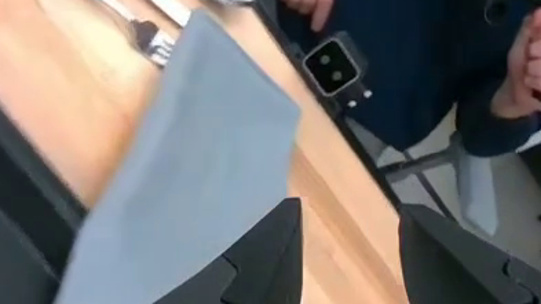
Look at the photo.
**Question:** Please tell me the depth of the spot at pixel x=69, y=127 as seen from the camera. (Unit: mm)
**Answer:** 294

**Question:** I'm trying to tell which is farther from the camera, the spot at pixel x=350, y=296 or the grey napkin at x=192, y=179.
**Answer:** spot at pixel x=350, y=296

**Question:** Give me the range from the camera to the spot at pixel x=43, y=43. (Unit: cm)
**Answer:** 31

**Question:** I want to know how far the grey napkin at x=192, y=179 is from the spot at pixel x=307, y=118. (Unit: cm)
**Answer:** 17

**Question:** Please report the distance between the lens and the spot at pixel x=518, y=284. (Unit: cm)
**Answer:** 6

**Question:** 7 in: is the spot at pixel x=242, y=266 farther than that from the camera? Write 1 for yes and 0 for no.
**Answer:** 0

